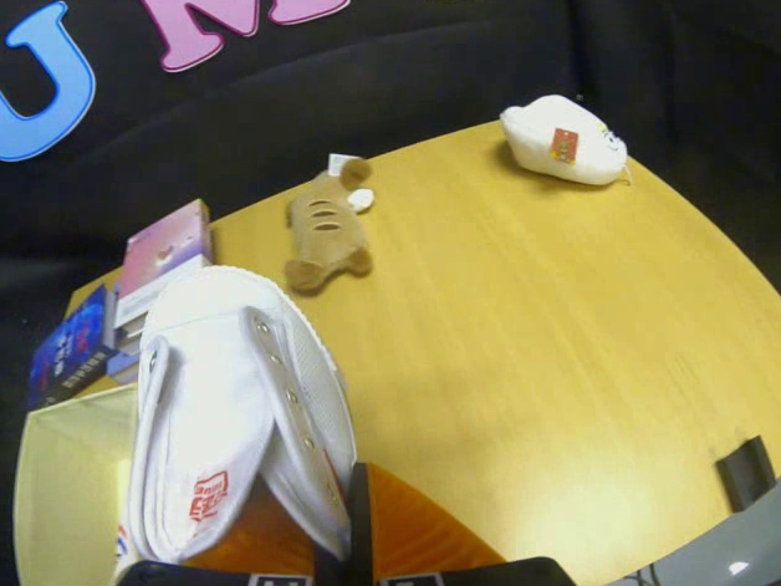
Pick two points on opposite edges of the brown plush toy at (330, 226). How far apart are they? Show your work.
Real span ≈ 9.9 cm
Endpoints: (291, 226), (360, 226)
Span in pixels = 360 − 291 = 69 px
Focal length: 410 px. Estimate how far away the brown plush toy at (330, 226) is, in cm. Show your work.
Distance from the camera = focal length × real span / span in pixels = 410 × 9.9 / 69 = 58.8 cm
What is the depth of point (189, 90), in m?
0.596
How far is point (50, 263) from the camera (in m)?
0.801
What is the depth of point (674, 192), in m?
0.451
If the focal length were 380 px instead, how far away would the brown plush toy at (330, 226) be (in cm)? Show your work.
Distance from the camera = focal length × real span / span in pixels = 380 × 9.9 / 69 = 54.5 cm
